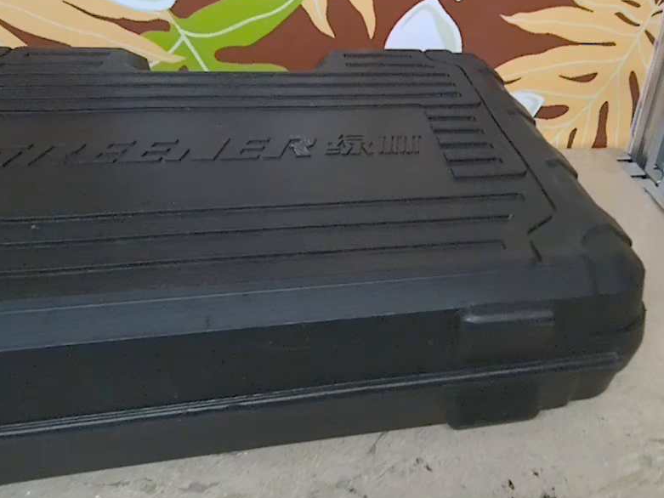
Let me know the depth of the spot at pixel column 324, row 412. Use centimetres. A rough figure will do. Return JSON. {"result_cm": 23}
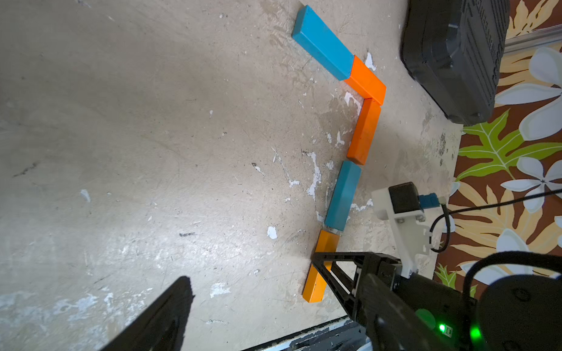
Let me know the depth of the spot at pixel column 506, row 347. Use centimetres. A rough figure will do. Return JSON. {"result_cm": 11}
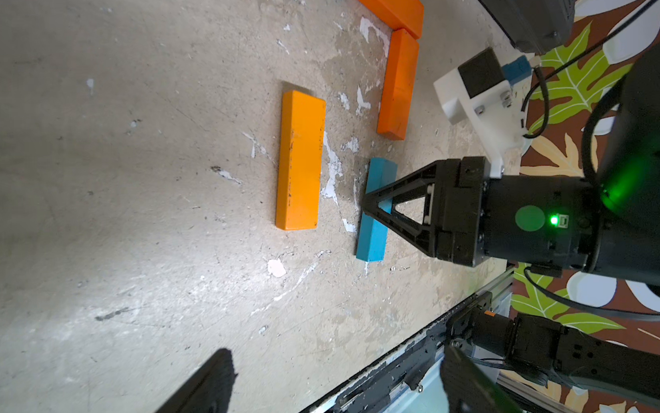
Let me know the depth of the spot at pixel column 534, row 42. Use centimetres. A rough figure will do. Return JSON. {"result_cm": 45}
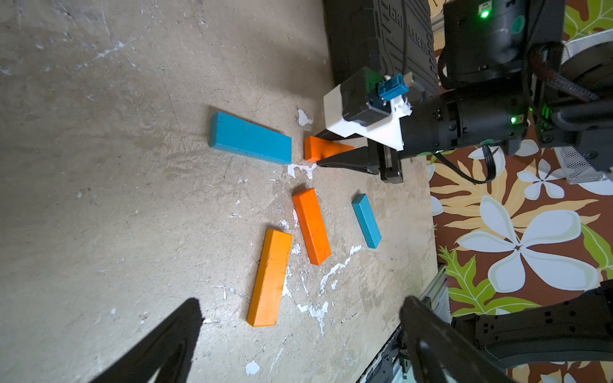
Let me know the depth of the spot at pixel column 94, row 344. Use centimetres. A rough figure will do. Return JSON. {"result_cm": 14}
